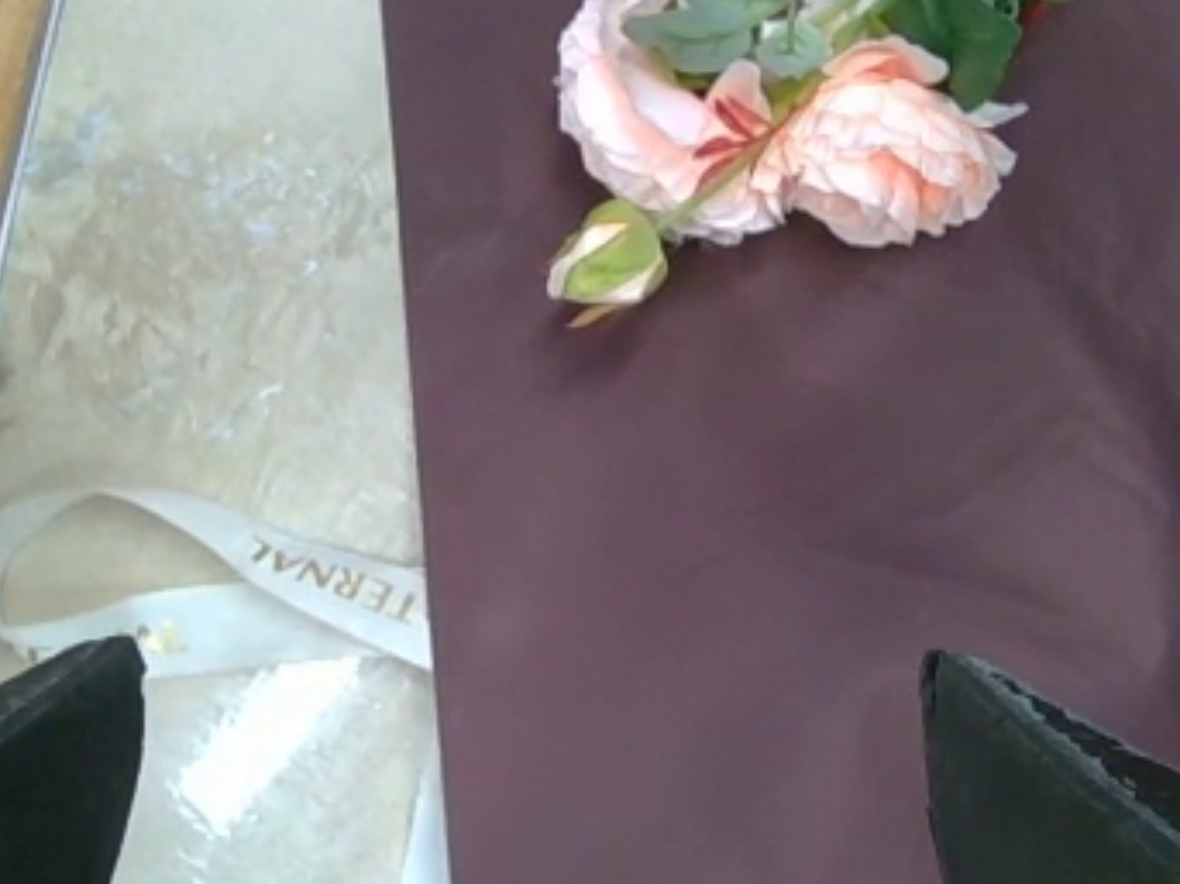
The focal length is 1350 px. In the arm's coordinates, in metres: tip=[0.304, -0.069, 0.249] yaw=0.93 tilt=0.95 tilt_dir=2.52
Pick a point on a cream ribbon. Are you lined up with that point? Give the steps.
Cream ribbon: at (307, 600)
Spot straight below the gripper: (586, 632)
Gap right in the image ~ -0.077 m
Gap up in the image ~ 0.008 m
Image right, in the arm's axes = (cos(yaw), sin(yaw)) = (cos(0.93), sin(0.93)) = (0.598, 0.802)
Image up, in the arm's axes = (-sin(yaw), cos(yaw)) = (-0.802, 0.598)
Move = gap right * image right + gap up * image up = -0.077 * (0.598, 0.802) + 0.008 * (-0.802, 0.598) = (-0.052, -0.057) m
New position = tip + move = (0.304, -0.069) + (-0.052, -0.057) = (0.252, -0.126) m
Distance to move = sqrt((-0.052)**2 + (-0.057)**2) = 0.077 m
Lined up (within 0.02 m)? 0.077 >= 0.02, so no
